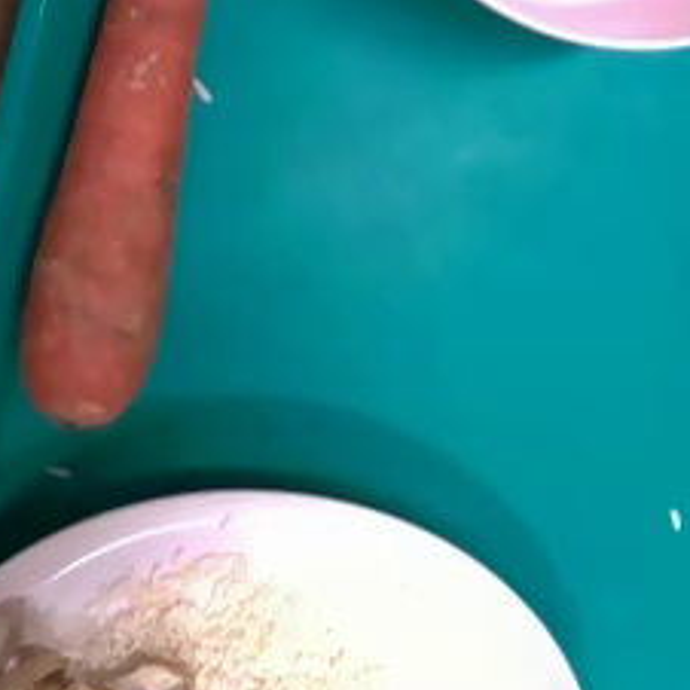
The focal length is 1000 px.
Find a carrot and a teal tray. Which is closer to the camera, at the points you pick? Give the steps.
Carrot: pixel (102, 279), depth ≈ 20.1 cm
Teal tray: pixel (596, 291), depth ≈ 23.6 cm
Depths: 20.1 < 23.6
Answer: carrot
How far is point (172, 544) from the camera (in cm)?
24.3
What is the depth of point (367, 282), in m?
0.232
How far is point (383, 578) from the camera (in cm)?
24.6
